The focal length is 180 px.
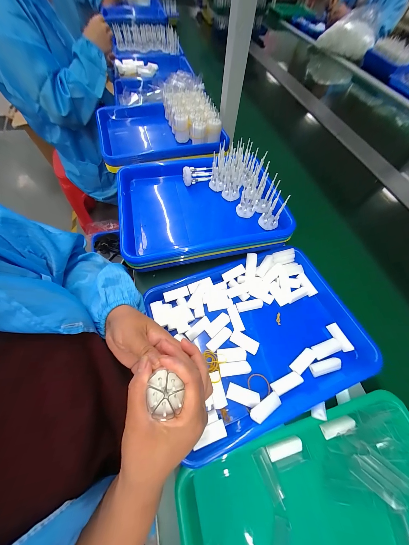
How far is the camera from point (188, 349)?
21.7cm

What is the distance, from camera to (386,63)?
0.940 metres

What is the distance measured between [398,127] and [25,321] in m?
1.626

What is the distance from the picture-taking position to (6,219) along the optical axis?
22.5 centimetres

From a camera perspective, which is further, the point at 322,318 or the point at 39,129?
the point at 39,129

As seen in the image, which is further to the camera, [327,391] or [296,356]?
[296,356]

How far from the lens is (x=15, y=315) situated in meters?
0.155

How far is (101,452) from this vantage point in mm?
198

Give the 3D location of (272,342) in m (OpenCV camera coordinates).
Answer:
(0.116, 0.120, 0.310)

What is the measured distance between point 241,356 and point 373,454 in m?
0.198

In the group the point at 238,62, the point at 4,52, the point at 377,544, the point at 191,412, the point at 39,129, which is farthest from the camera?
the point at 39,129

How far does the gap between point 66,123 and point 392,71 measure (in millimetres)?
1530

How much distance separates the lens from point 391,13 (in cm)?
111.9

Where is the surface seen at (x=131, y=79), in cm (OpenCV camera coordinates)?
(-29.1, -77.0, 72.6)

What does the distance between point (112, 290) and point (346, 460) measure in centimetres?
39.1

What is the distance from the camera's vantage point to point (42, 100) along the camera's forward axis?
22.34 inches

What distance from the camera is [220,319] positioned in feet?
1.048

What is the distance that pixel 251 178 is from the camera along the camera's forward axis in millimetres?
383

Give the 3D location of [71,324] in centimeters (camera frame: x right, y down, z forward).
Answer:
(-14.5, 5.7, 19.8)

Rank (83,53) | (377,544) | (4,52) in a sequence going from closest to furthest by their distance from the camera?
(377,544) < (4,52) < (83,53)

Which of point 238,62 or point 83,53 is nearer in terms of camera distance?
point 238,62

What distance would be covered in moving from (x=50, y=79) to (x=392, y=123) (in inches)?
61.45

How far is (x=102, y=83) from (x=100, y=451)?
96.8 cm
